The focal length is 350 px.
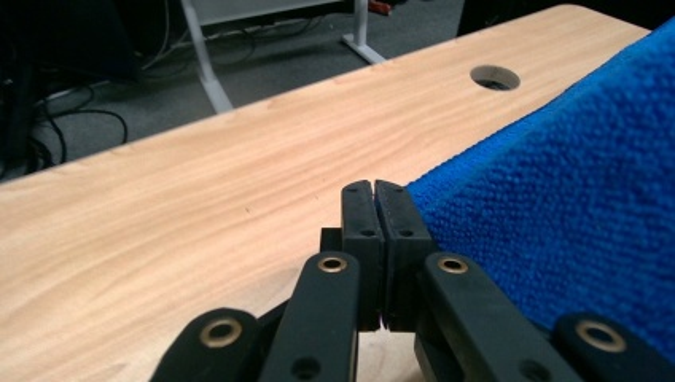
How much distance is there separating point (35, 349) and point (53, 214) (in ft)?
0.319

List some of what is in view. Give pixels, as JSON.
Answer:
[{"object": "towel", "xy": [573, 207]}]

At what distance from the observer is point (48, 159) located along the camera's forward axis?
1163 millimetres

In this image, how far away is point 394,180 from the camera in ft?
0.846

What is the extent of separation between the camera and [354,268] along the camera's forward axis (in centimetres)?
7.0

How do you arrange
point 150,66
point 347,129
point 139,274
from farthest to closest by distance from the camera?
point 150,66 → point 347,129 → point 139,274

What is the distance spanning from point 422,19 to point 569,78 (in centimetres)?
184.0

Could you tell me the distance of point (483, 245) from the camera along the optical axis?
10.0 cm

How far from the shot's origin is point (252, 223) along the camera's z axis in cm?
23.2

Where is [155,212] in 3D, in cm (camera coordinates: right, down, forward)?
(-12.6, 1.5, 23.8)

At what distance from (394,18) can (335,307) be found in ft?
7.150

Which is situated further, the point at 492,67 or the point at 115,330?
the point at 492,67

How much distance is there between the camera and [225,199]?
24.6cm

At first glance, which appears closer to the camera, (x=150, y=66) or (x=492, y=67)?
(x=492, y=67)

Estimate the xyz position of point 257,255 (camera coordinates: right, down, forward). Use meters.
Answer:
(-0.050, 0.040, 0.216)

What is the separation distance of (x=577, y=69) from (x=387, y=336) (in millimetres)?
359

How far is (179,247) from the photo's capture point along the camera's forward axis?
0.219 m

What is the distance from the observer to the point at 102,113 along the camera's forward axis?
1349 millimetres
